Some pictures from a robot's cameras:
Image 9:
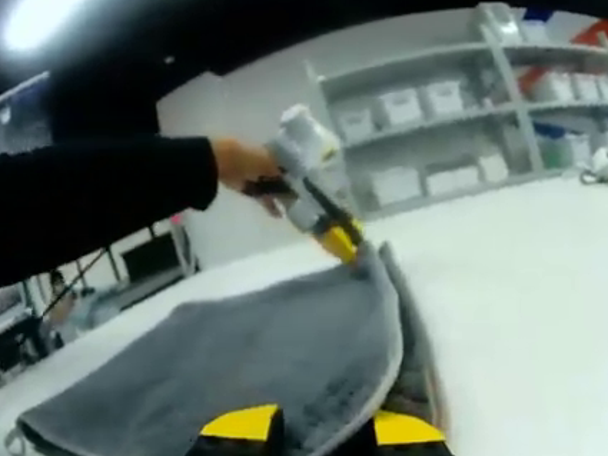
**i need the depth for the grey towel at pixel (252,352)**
9.3 inches

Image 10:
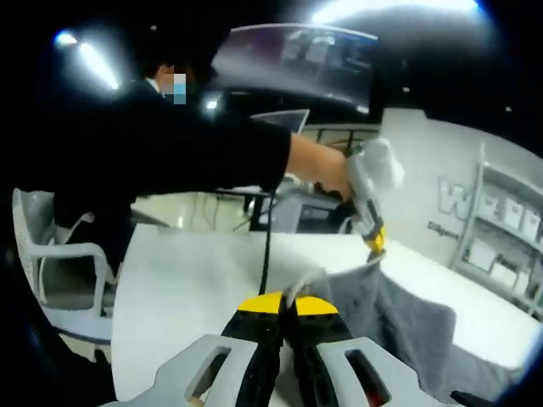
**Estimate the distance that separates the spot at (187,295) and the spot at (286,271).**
7.9 inches

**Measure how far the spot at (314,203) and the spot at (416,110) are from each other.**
90.7 inches

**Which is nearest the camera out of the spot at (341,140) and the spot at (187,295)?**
the spot at (187,295)

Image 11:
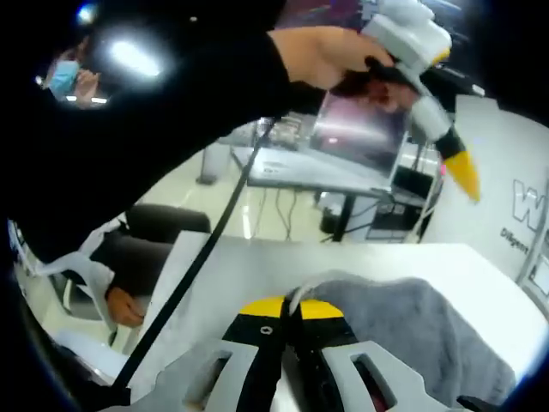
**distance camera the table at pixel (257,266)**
9.3 inches

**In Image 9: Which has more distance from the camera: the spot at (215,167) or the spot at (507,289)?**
the spot at (215,167)

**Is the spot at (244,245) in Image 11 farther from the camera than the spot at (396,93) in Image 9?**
no

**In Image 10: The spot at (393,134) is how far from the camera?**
89.9 inches

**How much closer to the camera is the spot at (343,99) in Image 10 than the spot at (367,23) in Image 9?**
83.9 inches

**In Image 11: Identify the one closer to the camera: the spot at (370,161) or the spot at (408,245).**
the spot at (370,161)

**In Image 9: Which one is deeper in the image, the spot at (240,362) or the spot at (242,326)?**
the spot at (242,326)

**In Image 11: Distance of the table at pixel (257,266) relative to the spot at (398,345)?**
8.2 inches

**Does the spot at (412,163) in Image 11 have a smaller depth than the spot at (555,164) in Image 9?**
no

